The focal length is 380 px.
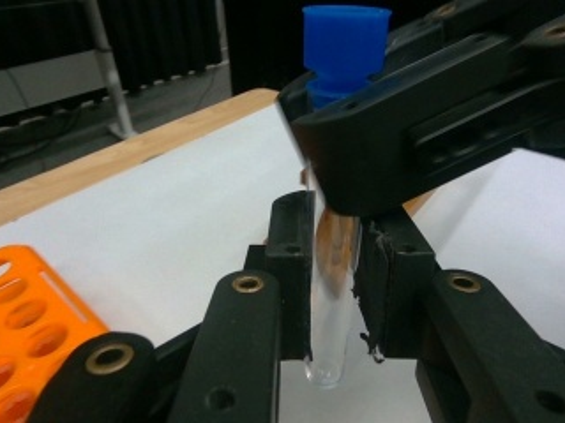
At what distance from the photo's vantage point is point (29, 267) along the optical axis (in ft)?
0.701

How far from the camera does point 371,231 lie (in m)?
0.079

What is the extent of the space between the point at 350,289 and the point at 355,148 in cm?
4.0

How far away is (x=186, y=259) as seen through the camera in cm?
28.4

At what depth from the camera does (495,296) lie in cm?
6.7

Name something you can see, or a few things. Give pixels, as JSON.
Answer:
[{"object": "clear test tube", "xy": [329, 344]}]

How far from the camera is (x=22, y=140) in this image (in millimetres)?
1791

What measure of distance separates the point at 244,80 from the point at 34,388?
1461mm

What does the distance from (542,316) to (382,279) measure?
224mm

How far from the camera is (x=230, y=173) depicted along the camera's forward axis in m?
0.377

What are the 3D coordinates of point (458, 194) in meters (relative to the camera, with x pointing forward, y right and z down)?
(0.344, 0.161, -0.015)

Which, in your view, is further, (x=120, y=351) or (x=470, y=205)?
(x=470, y=205)

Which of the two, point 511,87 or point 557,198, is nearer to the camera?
point 511,87

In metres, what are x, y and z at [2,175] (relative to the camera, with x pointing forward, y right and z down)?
(1.560, -1.115, -0.144)

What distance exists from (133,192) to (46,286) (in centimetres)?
16.3

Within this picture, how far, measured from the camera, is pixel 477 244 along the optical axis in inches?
11.48

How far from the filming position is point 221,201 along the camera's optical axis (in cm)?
34.0

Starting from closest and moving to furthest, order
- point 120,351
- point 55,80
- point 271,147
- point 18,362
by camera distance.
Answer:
point 120,351 → point 18,362 → point 271,147 → point 55,80
